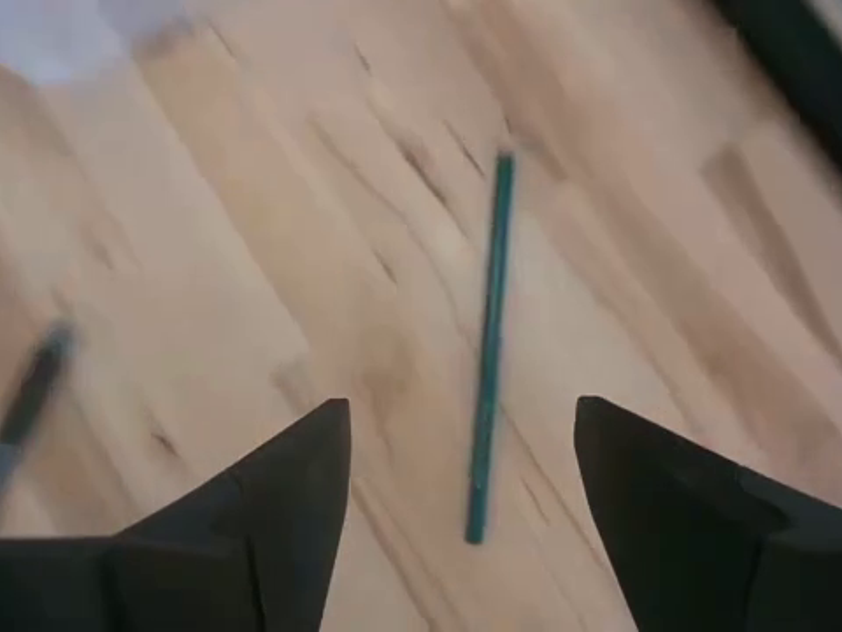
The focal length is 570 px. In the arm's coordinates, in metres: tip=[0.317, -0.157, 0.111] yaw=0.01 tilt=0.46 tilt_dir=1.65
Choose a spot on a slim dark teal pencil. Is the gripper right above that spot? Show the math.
Slim dark teal pencil: at (506, 165)
Spot straight below the gripper: (446, 397)
Error right in the image ≈ 0.026 m
Error up in the image ≈ 0.097 m
Image right, in the arm's axes = (cos(yaw), sin(yaw)) = (cos(0.01), sin(0.01)) = (1.000, 0.010)
Image up, in the arm's axes = (-sin(yaw), cos(yaw)) = (-0.010, 1.000)
Move = error right × image right + error up × image up = 0.026 × (1.000, 0.010) + 0.097 × (-0.010, 1.000) = (0.025, 0.097) m
Goal = tip + move = (0.317, -0.157) + (0.025, 0.097) = (0.342, -0.060) m
Distance to move = √(0.025² + 0.097²) = 0.100 m
Lined up (within 0.02 m)? 0.100 ≥ 0.02, so no
